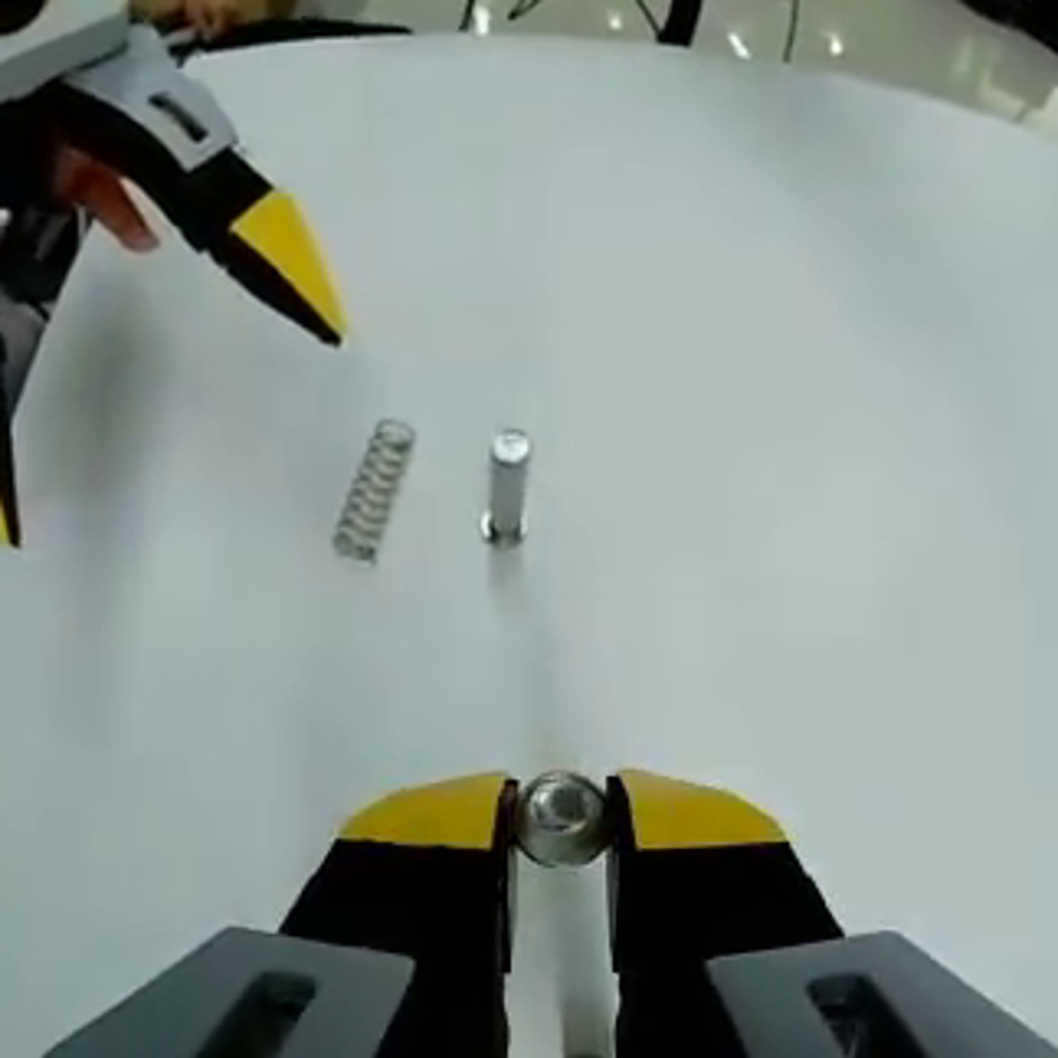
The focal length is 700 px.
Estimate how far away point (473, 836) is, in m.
0.085
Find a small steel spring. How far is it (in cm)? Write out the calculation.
Position in the image: (368, 506)
Edges: (351, 559), (397, 419)
Size in the image = sqrt((397 - 351)^2 + (559 - 419)^2) = 147 px
Real size ≈ 5.6 cm
Distance from the camera = focal length * real size / size in the image = 700 * 5.6 / 147 = 26.7 cm
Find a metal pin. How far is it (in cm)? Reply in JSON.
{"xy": [506, 453], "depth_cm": 20.3}
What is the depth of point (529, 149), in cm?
37.1
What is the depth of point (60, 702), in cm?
20.0
